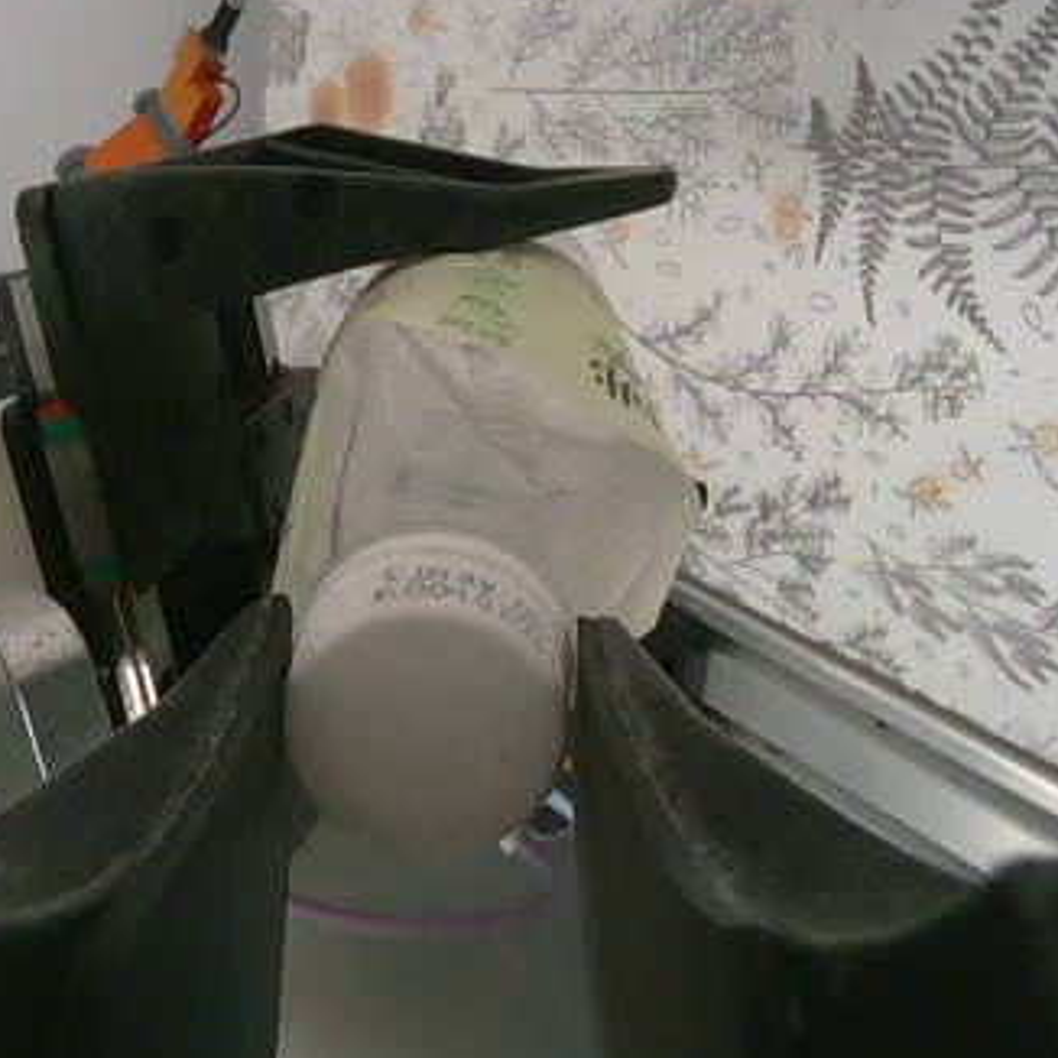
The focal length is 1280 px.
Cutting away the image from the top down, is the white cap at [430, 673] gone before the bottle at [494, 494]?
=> No.
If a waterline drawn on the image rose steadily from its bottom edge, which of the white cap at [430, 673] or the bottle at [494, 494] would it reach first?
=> The white cap.
